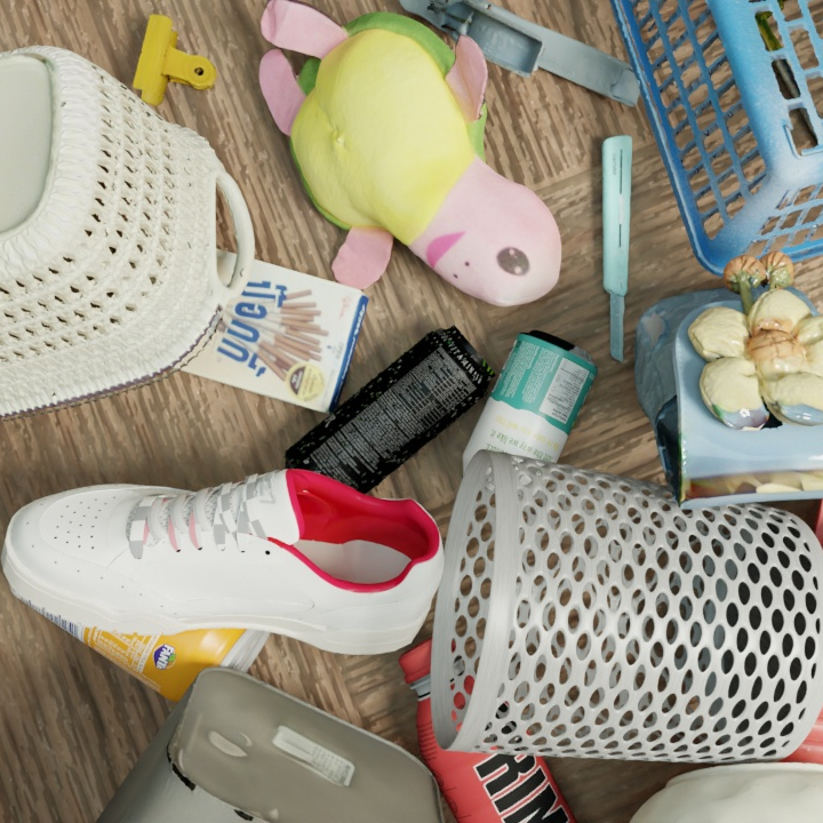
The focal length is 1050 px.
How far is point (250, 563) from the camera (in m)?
0.532
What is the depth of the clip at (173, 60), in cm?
69.0
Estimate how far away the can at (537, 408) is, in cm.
64.5
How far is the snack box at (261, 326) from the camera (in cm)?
67.2
